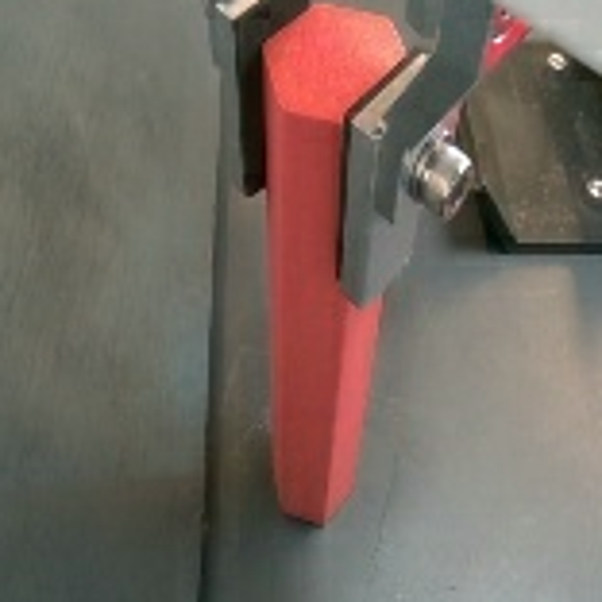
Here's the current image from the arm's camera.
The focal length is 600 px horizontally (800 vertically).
Q1. Guess how far point (495,422) is from the lens. Answer in m. Digits only.
A1. 0.259

Q2. quick check: point (434,191) or point (21,302) closer to cam?
A2. point (434,191)

Q3. I need to know if point (437,268) is closer than 0.21 m to the camera.
A3. No

Q4. Check whether the distance from the camera to point (580,538) exceeds 0.47 m.
A4. No

Q5. camera to point (596,372) distance pls
Answer in m. Digits only.
A5. 0.272

Q6. Where along the depth axis is point (9,542), counting from the camera in m? Digits only.
A6. 0.170

